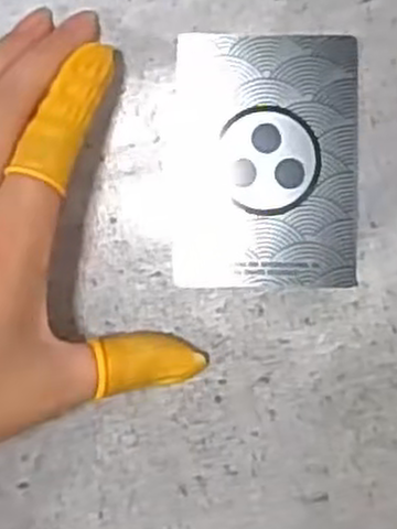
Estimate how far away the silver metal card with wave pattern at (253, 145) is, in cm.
29.5
